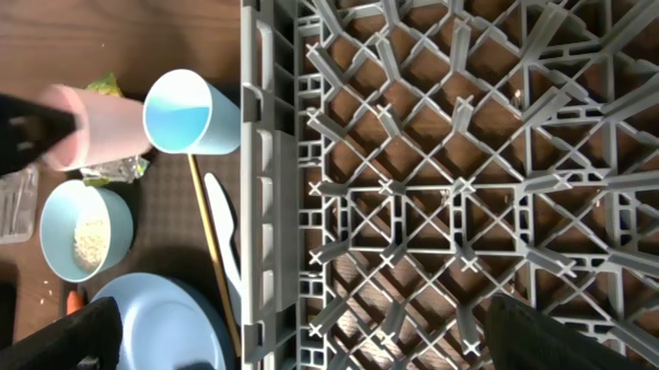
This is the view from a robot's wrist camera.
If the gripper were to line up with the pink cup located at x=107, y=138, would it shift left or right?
Left for the pink cup located at x=107, y=138.

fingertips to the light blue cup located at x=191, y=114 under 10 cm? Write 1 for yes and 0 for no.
0

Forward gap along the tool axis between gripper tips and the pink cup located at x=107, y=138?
About 0.269 m along the axis.

